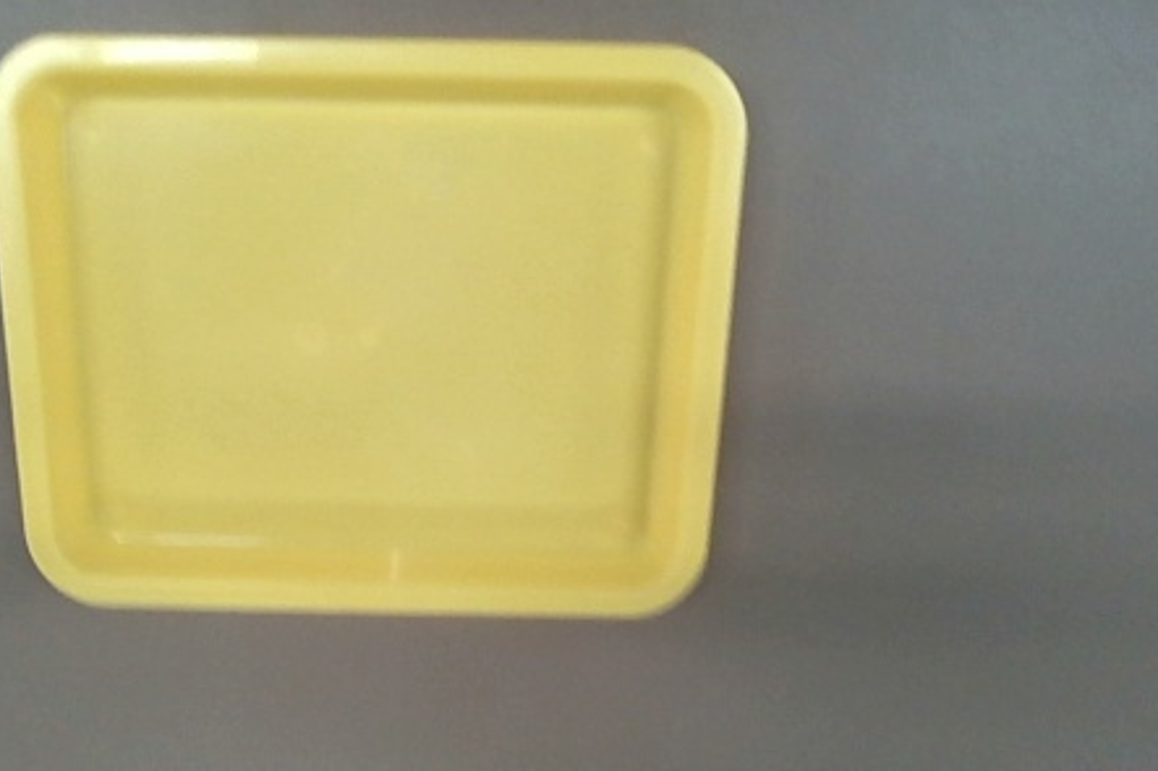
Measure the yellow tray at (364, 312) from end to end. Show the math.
Physical span ≈ 33.5 cm
Edges: (5, 319), (727, 331)
Span in pixels = √((727 − 5)² + (331 − 319)²) = 722 px
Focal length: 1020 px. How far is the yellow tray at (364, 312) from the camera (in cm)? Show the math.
Distance from the camera = focal length × physical span / span in pixels = 1020 × 33.5 / 722 = 47.3 cm
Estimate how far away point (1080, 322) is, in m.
0.48
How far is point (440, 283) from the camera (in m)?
0.48
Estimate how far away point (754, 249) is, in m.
0.48
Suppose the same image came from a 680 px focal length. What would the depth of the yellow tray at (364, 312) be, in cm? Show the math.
Distance from the camera = focal length × physical span / span in pixels = 680 × 33.5 / 722 = 31.6 cm
